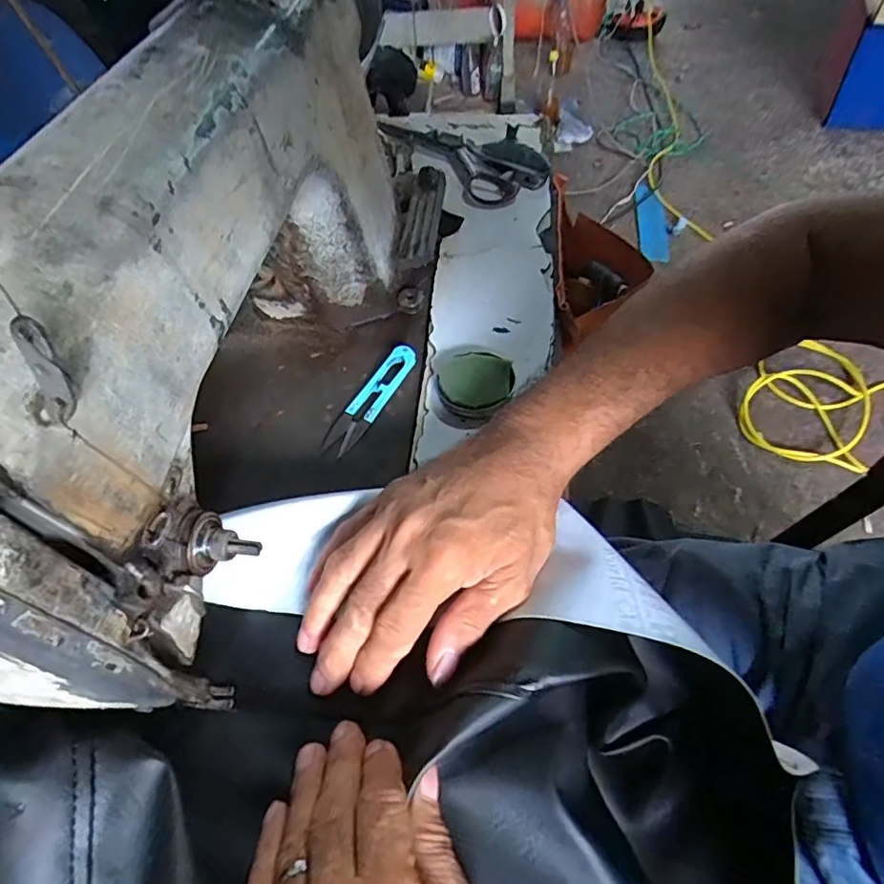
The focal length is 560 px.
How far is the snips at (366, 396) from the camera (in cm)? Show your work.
Edges: (409, 346), (322, 453)
Real span ≈ 10.1 cm
Span in pixels = sqrt((409 - 322)^2 + (453 - 346)^2) = 138 px
Distance = focal length * real span / span in pixels = 560 * 10.1 / 138 = 41.0 cm
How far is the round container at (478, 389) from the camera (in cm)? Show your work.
Edges: (433, 388), (514, 388)
Real span ≈ 5.7 cm
Span in pixels = 514 - 433 = 81 px
Distance = focal length * real span / span in pixels = 560 * 5.7 / 81 = 39.4 cm
